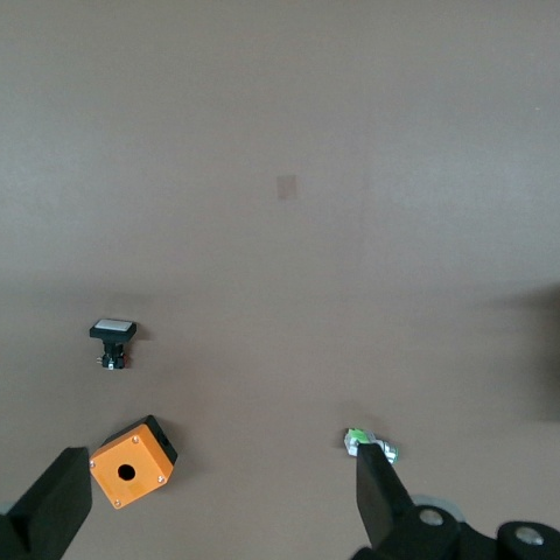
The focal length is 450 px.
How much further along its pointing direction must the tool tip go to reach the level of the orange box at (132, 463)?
Around 0.364 metres forward.

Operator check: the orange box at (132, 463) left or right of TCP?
Left, no doubt.

